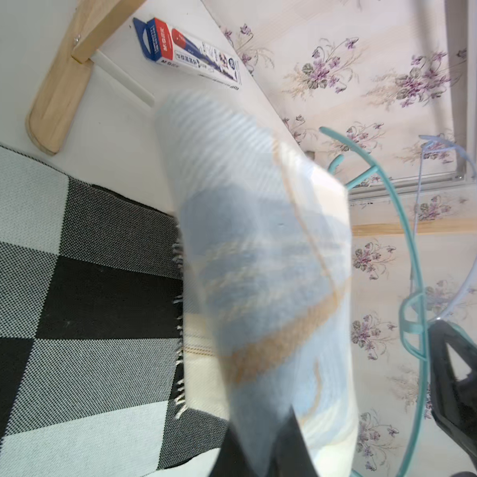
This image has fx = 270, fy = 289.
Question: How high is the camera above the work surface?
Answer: It's 32.1 centimeters up.

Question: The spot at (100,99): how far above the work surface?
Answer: It's 0.0 centimeters up.

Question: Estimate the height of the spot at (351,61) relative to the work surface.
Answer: It's 17.5 centimeters up.

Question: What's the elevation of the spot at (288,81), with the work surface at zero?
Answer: Its height is 4.1 centimeters.

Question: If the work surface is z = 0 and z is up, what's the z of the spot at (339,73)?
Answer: It's 14.5 centimeters up.

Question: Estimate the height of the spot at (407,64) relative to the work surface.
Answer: It's 27.0 centimeters up.

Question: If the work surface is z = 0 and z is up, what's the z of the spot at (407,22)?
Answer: Its height is 28.0 centimeters.

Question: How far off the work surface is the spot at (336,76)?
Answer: Its height is 13.8 centimeters.

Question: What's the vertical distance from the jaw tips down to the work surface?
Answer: The tips are 26.4 centimeters up.

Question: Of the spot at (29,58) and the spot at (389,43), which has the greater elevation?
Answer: The spot at (389,43) is higher.

